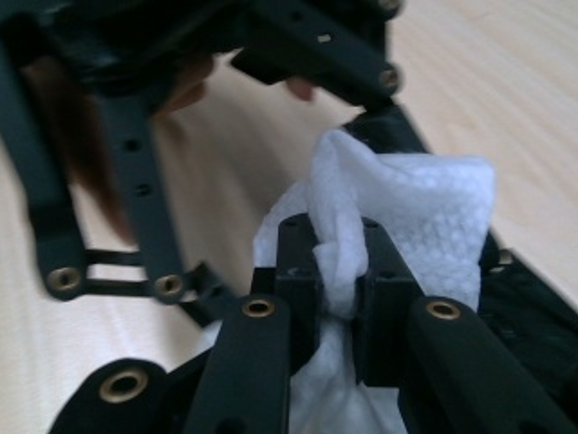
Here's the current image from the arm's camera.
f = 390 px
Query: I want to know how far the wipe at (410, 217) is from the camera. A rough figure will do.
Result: 4 inches
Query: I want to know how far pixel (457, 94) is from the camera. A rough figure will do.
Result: 8 inches
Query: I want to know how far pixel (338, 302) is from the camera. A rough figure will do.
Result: 3 inches
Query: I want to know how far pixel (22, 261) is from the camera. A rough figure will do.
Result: 6 inches
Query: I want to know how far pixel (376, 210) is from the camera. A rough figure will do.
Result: 4 inches
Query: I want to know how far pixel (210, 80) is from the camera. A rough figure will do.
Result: 8 inches
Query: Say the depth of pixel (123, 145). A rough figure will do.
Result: 3 inches
